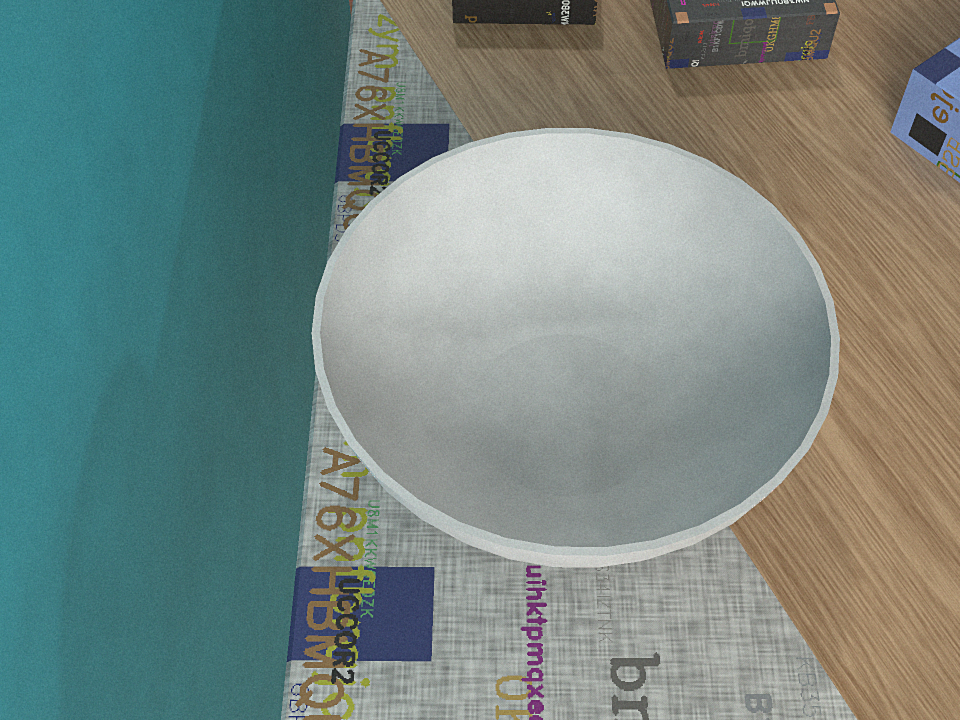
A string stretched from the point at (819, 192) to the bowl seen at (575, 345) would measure 5.6 inches.
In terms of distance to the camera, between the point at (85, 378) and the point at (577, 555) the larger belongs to the point at (85, 378).
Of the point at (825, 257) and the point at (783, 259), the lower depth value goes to the point at (783, 259).
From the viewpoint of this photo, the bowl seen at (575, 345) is 20.6 inches away.
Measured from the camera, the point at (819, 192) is 22.6 inches away.
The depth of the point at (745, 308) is 19.6 inches.
